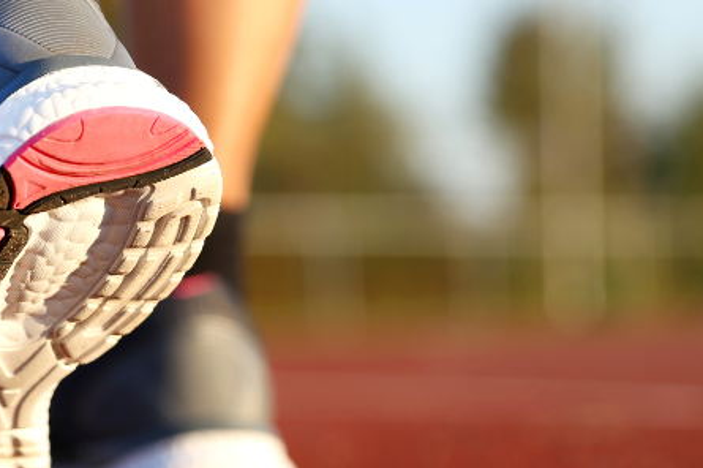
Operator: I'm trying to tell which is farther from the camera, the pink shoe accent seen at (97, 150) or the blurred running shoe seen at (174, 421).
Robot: the blurred running shoe
